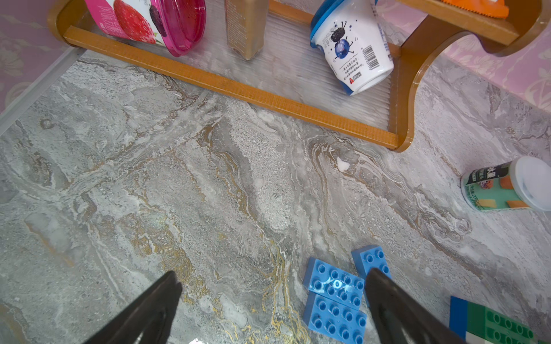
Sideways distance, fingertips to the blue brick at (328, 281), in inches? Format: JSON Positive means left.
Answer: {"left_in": -2.4}
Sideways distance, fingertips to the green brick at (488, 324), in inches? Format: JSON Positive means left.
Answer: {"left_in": -9.6}
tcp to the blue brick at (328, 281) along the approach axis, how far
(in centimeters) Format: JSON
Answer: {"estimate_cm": 7.8}
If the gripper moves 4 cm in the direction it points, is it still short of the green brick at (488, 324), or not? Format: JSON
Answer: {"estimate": true}
